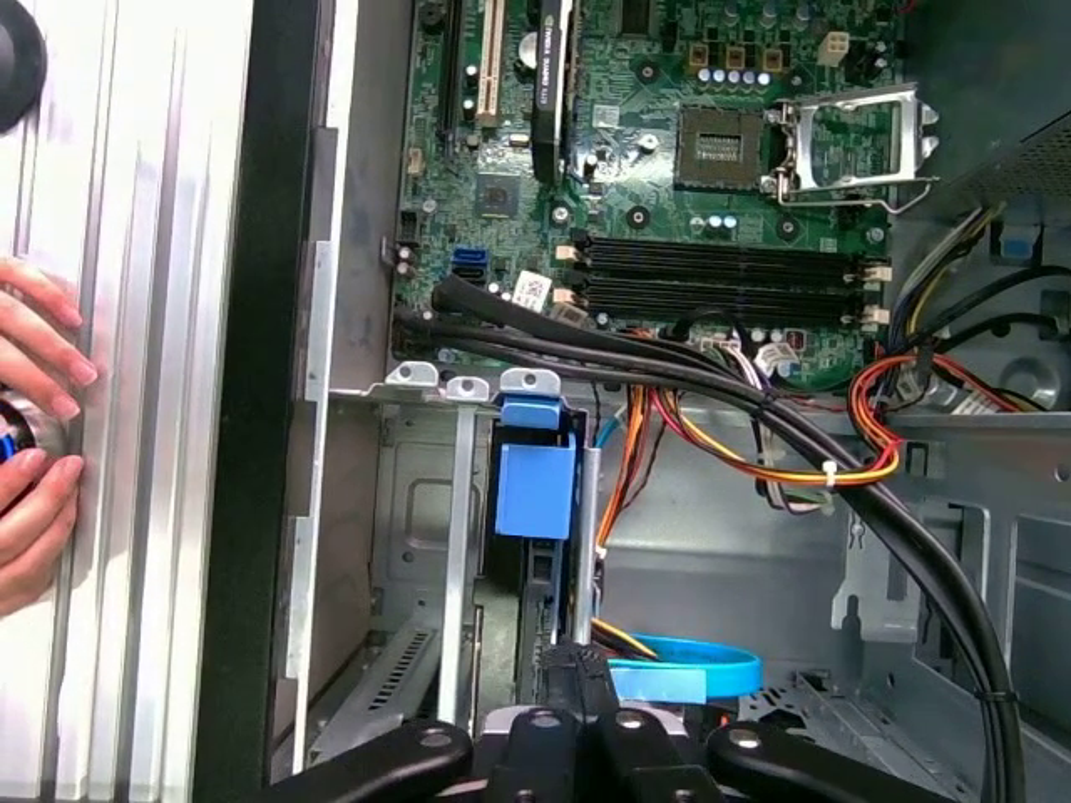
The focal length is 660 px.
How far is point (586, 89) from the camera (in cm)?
33.6
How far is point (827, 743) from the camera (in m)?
0.274
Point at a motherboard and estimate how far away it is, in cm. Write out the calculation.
Position in the image: (614, 168)
Endpoints: (406, 158), (884, 197)
Span in the image = √((884 - 406)² + (197 - 158)²) = 480 px
Physical span ≈ 23.9 cm
Depth = focal length × physical span / span in the image = 660 × 23.9 / 480 = 32.9 cm
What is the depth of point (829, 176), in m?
0.329
